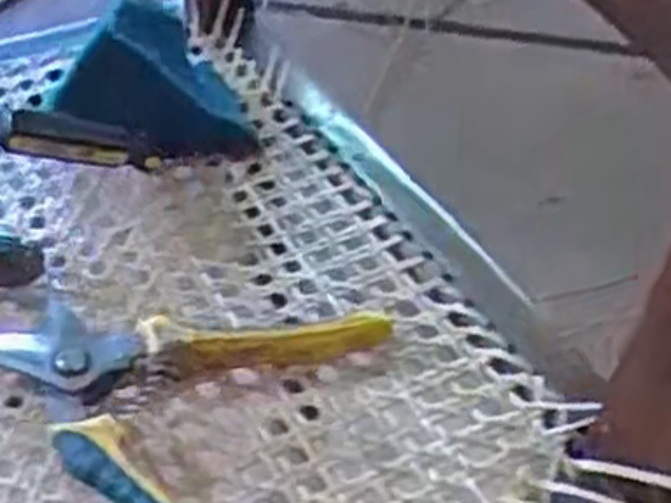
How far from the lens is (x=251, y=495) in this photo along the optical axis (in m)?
0.437

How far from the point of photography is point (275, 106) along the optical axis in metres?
0.601

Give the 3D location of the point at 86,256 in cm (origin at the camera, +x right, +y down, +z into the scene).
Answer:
(-12.0, 0.3, 53.0)

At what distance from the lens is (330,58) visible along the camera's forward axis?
1.424 meters

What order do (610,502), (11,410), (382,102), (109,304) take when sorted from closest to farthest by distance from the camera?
(610,502) → (11,410) → (109,304) → (382,102)

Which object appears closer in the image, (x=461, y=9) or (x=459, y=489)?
(x=459, y=489)

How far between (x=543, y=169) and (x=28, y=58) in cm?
64.6

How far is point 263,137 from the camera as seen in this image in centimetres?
58.2

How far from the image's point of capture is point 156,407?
1.492 ft

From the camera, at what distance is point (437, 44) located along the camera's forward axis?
1296mm

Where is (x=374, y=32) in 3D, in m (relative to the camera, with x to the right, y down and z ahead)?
(0.048, -0.276, 1.410)

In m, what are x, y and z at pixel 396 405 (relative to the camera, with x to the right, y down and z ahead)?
(0.025, 0.064, 0.467)

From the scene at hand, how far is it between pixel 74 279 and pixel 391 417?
0.556 feet

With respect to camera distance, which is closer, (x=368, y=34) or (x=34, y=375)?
(x=34, y=375)

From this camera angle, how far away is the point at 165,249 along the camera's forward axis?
534mm

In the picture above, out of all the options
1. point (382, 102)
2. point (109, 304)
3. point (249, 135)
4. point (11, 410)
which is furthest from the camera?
point (382, 102)

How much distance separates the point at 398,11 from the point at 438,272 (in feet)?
3.149

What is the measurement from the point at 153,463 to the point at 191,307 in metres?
0.088

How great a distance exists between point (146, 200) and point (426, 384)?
175mm

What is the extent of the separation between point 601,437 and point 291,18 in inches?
40.83

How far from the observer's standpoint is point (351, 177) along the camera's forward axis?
0.556 metres

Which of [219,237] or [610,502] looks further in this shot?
[219,237]

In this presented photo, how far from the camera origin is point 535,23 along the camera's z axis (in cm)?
137.2
